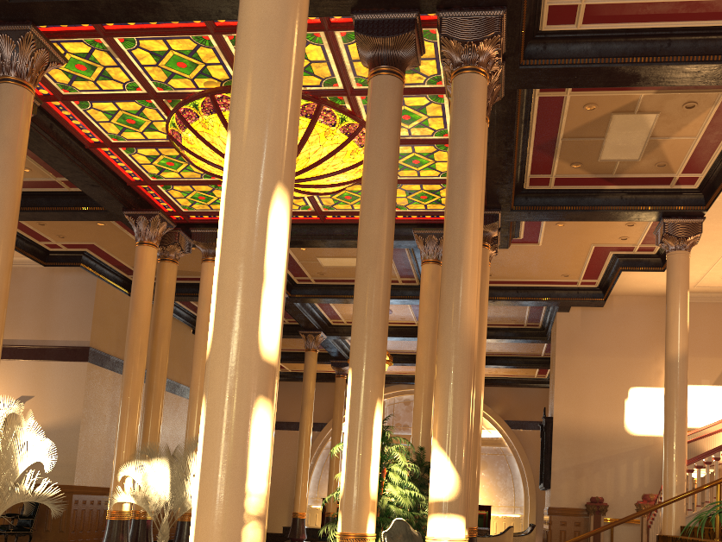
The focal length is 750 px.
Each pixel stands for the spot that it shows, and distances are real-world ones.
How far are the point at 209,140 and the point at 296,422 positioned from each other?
794 inches

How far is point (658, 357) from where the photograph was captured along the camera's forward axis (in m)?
16.8

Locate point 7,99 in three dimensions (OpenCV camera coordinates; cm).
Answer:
(-364, -169, 846)

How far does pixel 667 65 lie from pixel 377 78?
10.1 feet

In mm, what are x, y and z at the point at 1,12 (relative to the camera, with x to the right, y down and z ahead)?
(-3609, -2503, 8406)

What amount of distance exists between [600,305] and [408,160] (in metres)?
7.55

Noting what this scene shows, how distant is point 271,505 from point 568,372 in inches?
611

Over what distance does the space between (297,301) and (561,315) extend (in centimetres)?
624

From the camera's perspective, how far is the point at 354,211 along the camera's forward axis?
43.8 feet

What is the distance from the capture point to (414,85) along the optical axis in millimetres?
9541

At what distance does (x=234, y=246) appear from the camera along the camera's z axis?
3698 millimetres

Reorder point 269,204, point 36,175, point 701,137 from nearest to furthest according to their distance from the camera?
point 269,204 < point 701,137 < point 36,175

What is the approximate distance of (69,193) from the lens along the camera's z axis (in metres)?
13.5

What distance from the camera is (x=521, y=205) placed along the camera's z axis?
39.8ft

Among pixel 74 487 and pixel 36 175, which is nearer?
pixel 36 175

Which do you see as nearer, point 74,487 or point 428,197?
point 428,197

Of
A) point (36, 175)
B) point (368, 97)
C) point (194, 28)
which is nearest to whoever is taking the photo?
point (368, 97)

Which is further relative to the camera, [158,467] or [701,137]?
[158,467]

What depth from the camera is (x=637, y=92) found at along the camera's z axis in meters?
9.30

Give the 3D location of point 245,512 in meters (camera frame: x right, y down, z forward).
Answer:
(-0.52, 1.09, 3.33)

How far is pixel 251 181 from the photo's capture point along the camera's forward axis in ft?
12.4

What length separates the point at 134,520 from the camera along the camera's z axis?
1253cm

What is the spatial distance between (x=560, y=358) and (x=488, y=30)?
1105cm
